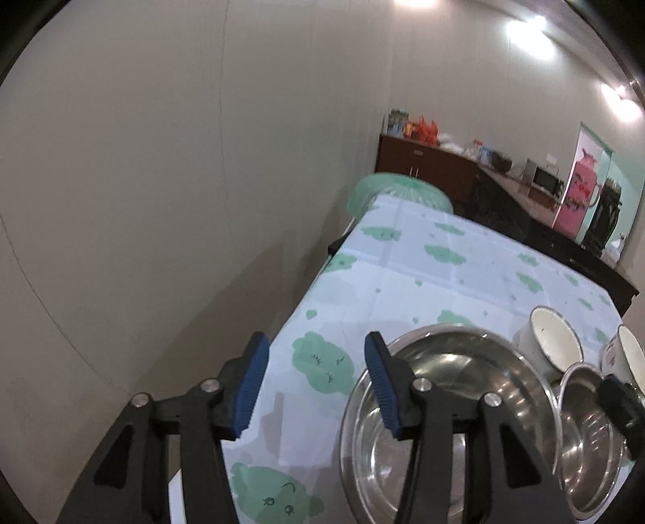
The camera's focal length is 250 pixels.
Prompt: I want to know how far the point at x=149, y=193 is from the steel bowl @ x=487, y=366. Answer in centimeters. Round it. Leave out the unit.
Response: 45

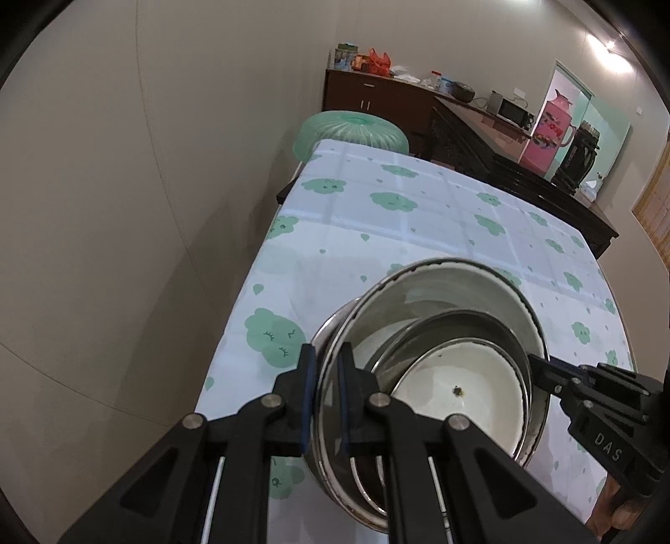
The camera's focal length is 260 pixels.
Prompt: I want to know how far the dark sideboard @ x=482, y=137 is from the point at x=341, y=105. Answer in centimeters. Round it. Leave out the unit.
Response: 185

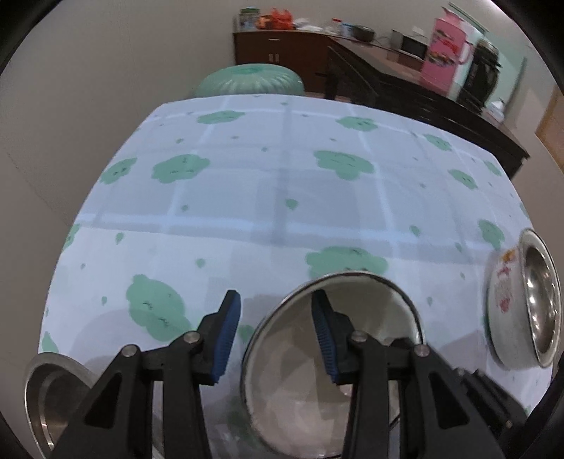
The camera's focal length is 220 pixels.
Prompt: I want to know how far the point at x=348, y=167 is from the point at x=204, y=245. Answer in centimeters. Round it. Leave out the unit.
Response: 17

